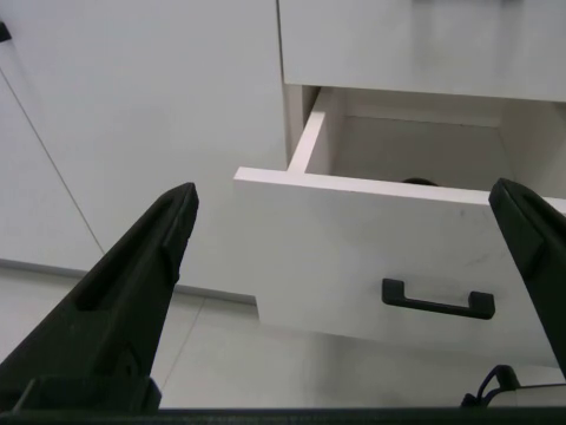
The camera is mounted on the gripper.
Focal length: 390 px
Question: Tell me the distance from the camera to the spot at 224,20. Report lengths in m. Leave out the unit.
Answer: 0.424

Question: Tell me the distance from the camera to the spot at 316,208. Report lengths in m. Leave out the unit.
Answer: 0.324

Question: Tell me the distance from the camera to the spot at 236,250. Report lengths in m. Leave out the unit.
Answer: 0.664

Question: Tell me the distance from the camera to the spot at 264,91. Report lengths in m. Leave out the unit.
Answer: 0.464

